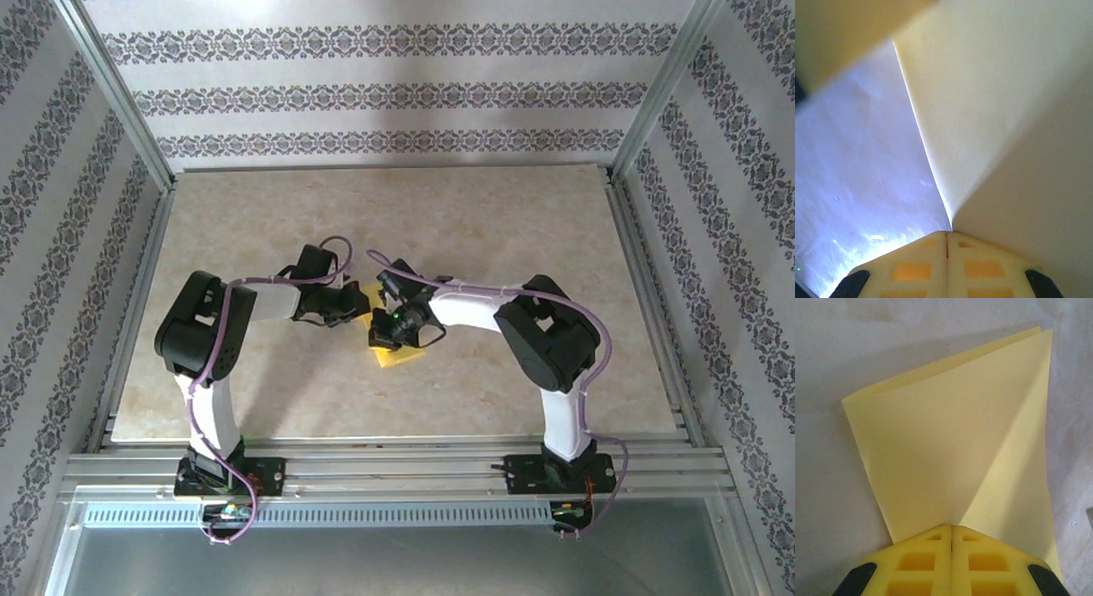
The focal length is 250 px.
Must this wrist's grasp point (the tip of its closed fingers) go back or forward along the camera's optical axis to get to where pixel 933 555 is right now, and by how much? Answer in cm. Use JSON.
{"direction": "back", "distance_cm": 2.3}

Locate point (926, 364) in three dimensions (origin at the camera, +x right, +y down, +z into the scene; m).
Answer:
(-0.005, -0.024, 0.073)

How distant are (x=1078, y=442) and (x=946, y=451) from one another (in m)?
0.135

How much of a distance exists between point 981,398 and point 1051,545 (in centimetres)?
14.4

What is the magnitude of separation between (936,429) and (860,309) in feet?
0.126

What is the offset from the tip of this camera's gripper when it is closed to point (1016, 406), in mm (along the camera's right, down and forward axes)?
(30, -53, 15)

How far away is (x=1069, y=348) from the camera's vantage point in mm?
136

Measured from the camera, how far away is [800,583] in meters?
0.061

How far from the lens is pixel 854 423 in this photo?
61 mm

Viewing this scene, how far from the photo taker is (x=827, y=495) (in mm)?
61

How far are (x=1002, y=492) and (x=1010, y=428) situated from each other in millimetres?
31

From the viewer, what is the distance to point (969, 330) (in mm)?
82

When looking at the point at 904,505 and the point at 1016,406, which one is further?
the point at 1016,406

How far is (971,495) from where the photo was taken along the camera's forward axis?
0.100 meters

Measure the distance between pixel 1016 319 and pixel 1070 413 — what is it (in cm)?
8.3

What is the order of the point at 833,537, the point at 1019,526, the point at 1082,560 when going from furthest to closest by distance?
1. the point at 1082,560
2. the point at 1019,526
3. the point at 833,537

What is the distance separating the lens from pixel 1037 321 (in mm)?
108

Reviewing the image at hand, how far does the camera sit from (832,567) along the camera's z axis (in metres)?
0.066

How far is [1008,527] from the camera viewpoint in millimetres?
127

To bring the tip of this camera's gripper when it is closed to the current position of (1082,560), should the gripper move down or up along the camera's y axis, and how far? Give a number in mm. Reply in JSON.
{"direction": "down", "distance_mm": 90}

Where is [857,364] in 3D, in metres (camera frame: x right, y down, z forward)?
(-0.021, -0.020, 0.059)

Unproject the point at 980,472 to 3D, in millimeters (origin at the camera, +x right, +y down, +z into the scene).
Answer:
(15, 10, 101)

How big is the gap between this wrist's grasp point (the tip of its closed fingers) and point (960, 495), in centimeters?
1.7

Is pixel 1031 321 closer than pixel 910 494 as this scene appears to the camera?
No

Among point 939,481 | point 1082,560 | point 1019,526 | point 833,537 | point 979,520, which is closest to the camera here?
point 833,537

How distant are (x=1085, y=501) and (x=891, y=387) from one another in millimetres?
222

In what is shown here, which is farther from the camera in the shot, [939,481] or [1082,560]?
[1082,560]
